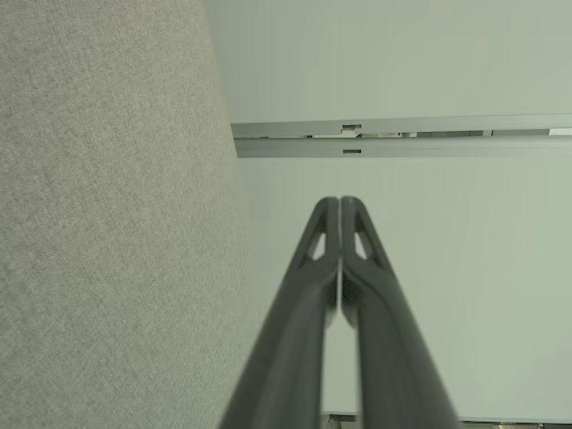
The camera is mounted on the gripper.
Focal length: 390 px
<question>I need the actual distance from the spot at (362, 106) to the spot at (551, 365), not the on-screen one. Roughly is fine.</question>
<answer>88 cm</answer>
<question>I need the actual distance from the spot at (429, 56) to the spot at (254, 125), not the on-screen one. Roughly is fine.</question>
<answer>34 cm</answer>
<question>I need the actual distance from the spot at (255, 137) to the spot at (151, 142), not the on-screen one. Roughly is fine.</question>
<answer>50 cm</answer>
<question>please estimate depth for the spot at (254, 125)
Roughly is fine.</question>
<answer>74 cm</answer>
<question>I'm trying to figure out if the spot at (429, 56) or the spot at (151, 142) is closer to the camera. Which?</question>
<answer>The spot at (151, 142)</answer>
<question>does the spot at (255, 137) exceed 100 cm in distance from the camera
Return a boolean.</question>
<answer>False</answer>
<question>how much behind the spot at (362, 106) is the spot at (550, 412)
Roughly is fine.</question>
<answer>40 cm</answer>
